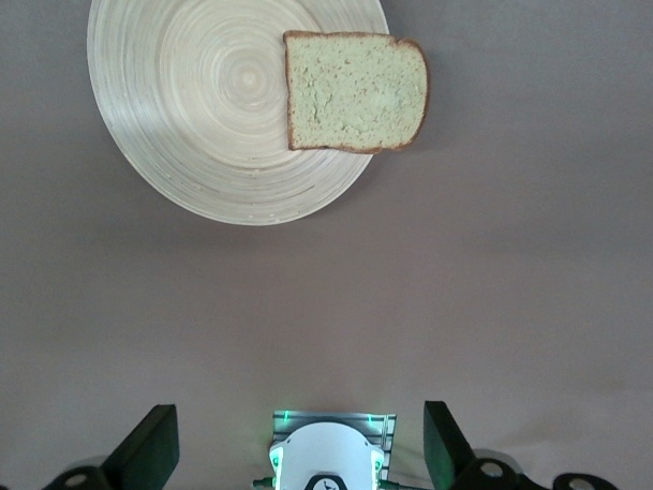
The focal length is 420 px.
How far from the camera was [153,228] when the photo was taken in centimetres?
52.1

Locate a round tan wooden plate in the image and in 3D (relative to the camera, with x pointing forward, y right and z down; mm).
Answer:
[197,99], at (457, -141, -160)

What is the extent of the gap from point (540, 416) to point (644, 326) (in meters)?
0.204

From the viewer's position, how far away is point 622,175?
48.3 cm

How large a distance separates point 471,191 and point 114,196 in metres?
0.430

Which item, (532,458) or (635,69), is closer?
(635,69)

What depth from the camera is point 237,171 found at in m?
0.486

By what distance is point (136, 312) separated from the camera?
57.0 cm

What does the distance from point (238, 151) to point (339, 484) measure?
18.57 inches

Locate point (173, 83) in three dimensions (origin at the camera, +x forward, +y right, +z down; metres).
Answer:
(0.449, -0.165, -0.174)

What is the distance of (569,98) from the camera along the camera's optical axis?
0.449 metres

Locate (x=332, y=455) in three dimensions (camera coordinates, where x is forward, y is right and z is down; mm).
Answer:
(614, 9, 315)

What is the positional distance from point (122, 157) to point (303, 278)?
26.1 cm

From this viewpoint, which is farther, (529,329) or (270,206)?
(529,329)

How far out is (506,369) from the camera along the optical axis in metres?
0.606

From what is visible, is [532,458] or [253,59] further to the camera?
[532,458]

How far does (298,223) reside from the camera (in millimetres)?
517

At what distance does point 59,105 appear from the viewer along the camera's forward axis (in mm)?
461
